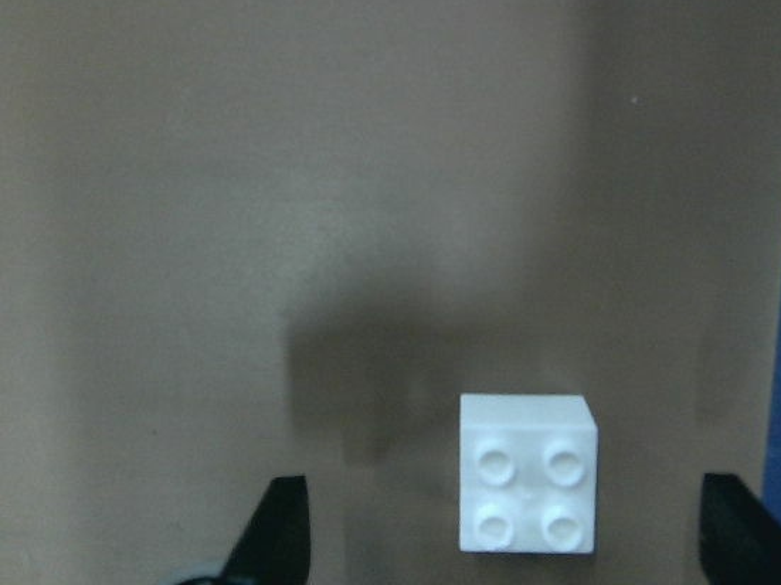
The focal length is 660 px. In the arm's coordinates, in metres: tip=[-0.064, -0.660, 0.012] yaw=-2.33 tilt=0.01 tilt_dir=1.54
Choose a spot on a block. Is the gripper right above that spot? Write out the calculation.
Block: at (527, 444)
Spot straight below the gripper: (508, 483)
Error right in the image ≈ 0.005 m
Error up in the image ≈ 0.011 m
Image right, in the arm's axes = (cos(yaw), sin(yaw)) = (cos(-2.33), sin(-2.33)) = (-0.688, -0.725)
Image up, in the arm's axes = (-sin(yaw), cos(yaw)) = (0.725, -0.688)
Move = error right × image right + error up × image up = 0.005 × (-0.688, -0.725) + 0.011 × (0.725, -0.688) = (0.005, -0.011) m
Target = tip + move = (-0.064, -0.660) + (0.005, -0.011) = (-0.059, -0.671) m
Distance to move = √(0.005² + (-0.011)²) = 0.012 m
Lined up (within 0.02 m)? 0.012 < 0.02, so yes
